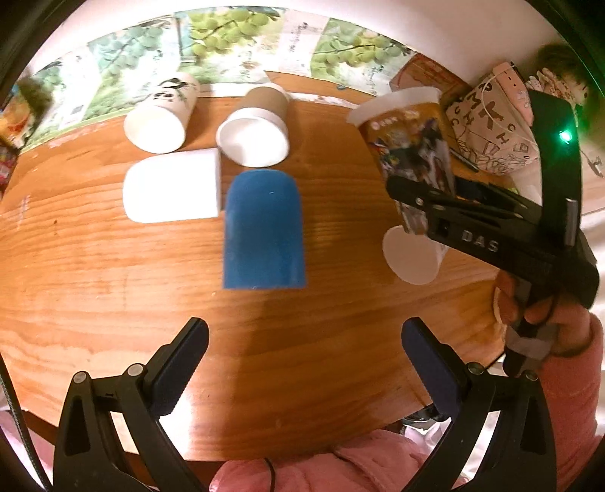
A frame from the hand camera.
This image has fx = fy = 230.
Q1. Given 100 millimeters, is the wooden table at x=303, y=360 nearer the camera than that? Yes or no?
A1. no

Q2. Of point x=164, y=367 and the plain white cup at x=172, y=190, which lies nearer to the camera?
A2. point x=164, y=367

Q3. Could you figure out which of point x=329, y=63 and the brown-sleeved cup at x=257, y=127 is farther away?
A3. point x=329, y=63

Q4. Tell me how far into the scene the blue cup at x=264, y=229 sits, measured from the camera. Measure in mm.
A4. roughly 179 millimeters

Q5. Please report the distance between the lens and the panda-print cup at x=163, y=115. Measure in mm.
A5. roughly 166 millimeters

